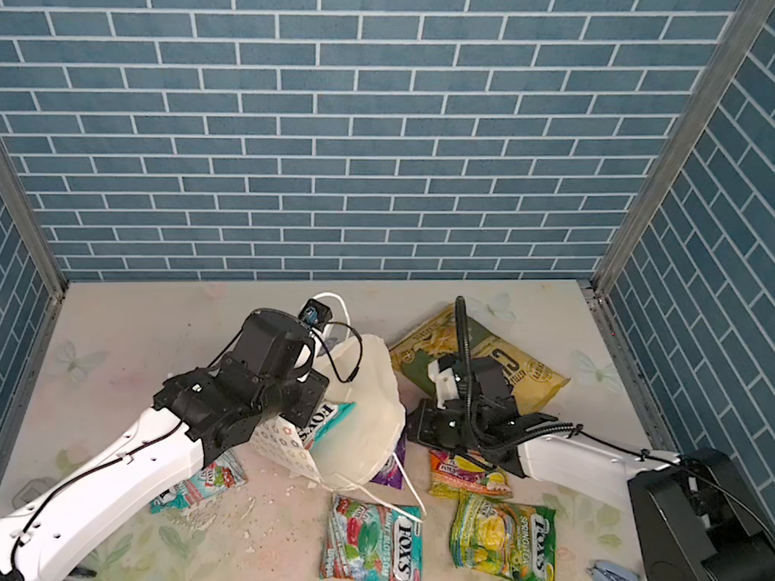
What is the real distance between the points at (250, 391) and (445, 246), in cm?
75.3
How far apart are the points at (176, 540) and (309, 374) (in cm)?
39.1
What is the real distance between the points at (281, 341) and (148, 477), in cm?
18.3
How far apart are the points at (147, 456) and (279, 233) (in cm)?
75.8
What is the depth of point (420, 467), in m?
0.96
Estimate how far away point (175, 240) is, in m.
1.19
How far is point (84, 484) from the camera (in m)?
0.47
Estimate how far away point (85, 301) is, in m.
1.22
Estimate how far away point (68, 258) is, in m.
1.23
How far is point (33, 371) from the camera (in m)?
1.16
